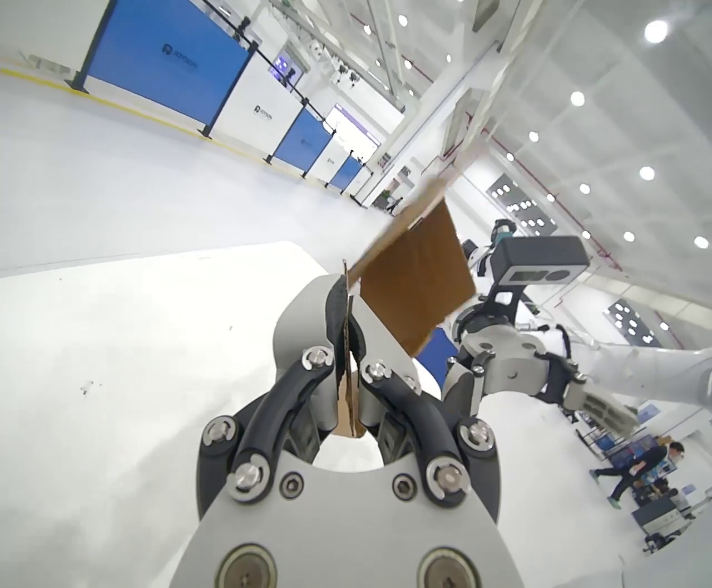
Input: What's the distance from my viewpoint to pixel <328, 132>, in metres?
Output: 4.808 metres
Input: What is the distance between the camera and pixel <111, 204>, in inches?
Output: 49.9 inches
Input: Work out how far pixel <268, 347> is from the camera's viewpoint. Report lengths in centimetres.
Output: 40.0 centimetres
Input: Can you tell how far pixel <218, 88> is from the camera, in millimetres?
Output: 2754 millimetres
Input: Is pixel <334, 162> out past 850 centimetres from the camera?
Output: no
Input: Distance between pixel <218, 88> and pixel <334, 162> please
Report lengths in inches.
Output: 126.0 inches
